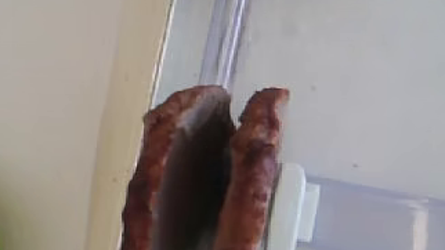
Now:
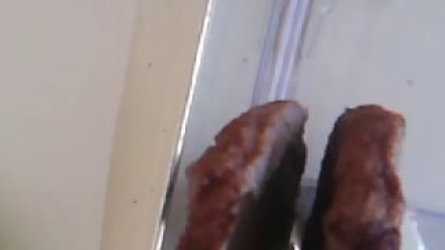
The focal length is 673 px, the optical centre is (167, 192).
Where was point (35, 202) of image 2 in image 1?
[40, 183]
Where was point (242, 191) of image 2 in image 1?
[177, 126]
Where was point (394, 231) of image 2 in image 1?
[271, 145]
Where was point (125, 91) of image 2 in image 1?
[108, 99]
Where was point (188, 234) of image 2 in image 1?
[142, 154]
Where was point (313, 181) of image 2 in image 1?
hidden
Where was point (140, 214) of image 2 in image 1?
[119, 190]
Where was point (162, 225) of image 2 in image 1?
hidden
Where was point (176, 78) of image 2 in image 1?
[145, 88]
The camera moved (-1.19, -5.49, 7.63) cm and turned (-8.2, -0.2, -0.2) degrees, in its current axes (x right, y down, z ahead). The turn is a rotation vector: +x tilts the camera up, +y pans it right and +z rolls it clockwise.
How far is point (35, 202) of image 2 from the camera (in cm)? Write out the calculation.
In image 1: (40, 183)
Lens distortion: small
With the camera's turn undone = (40, 183) rotated by (8.2, 0.2, 0.2) degrees = (41, 85)
Parallax in y = 85 - 202 = -117 px
Pixels from centre = 85 - 192 = -107 px
Depth = (focal length * move down - pixels from centre * move ahead) / parallax = (673 * (-5.49) - (-107) * 7.63) / (-117) = (-3694.77 - (-816.41)) / (-117) = -2878.36 / (-117) = 24.6 cm
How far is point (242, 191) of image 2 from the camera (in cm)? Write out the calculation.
In image 1: (177, 126)
Lens distortion: small
With the camera's turn undone = (177, 126) rotated by (8.2, 0.2, 0.2) degrees = (180, 27)
Parallax in y = 27 - 191 = -164 px
Pixels from centre = 27 - 192 = -165 px
Depth = (focal length * move down - pixels from centre * move ahead) / parallax = (673 * (-5.49) - (-165) * 7.63) / (-164) = (-3694.77 - (-1258.95)) / (-164) = -2435.82 / (-164) = 14.9 cm
